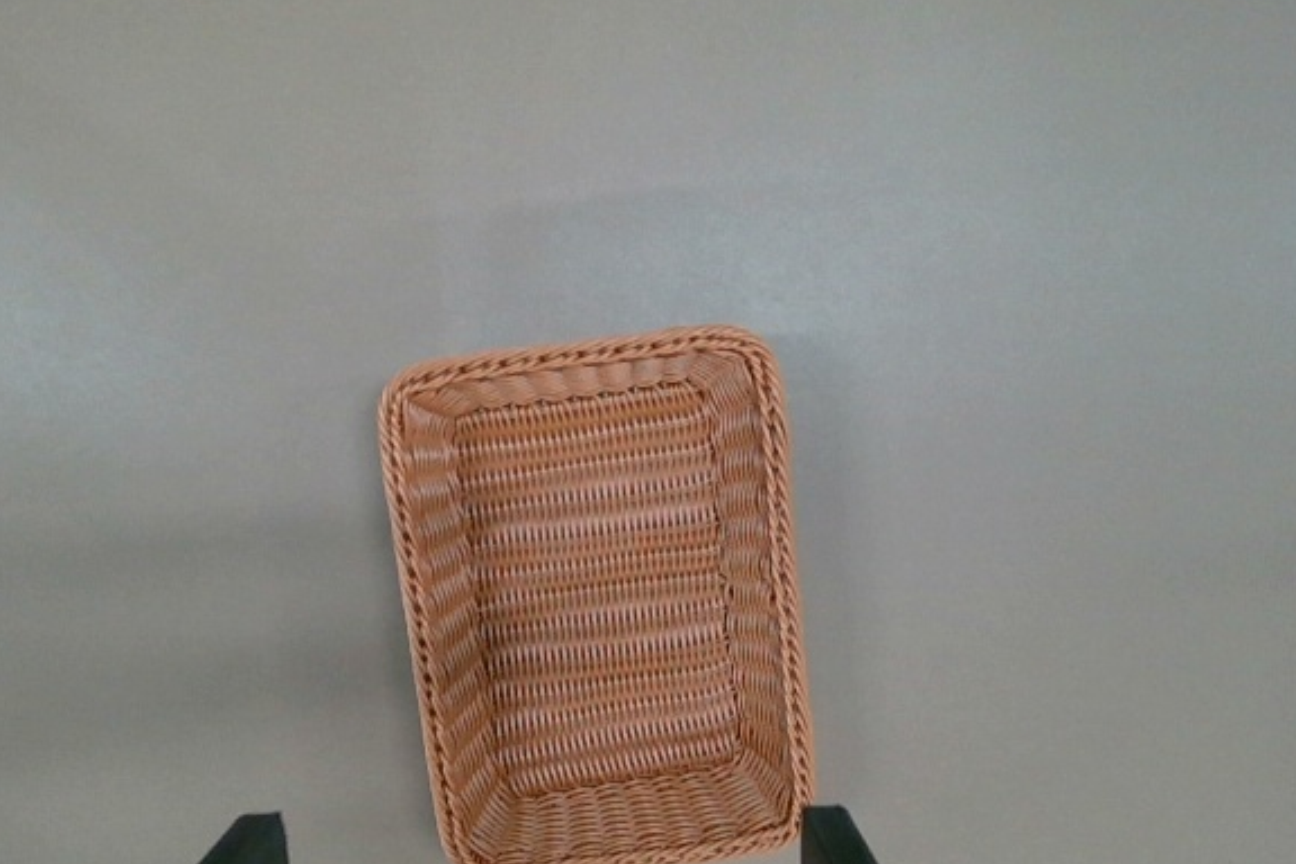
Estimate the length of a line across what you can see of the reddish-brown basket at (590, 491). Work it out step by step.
Physical size: about 24.2 cm
Edges: (411, 630), (794, 581)
Size in pixels = sqrt((794 - 411)^2 + (630 - 581)^2) = 386 px
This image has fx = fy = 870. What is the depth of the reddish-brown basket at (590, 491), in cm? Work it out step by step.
Depth = focal length * physical size / size in pixels = 870 * 24.2 / 386 = 54.5 cm
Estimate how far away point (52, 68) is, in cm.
54.9
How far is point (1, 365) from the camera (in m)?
0.574
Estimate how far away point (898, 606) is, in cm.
60.1
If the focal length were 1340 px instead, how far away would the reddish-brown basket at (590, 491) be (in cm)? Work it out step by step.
Depth = focal length * physical size / size in pixels = 1340 * 24.2 / 386 = 84.0 cm
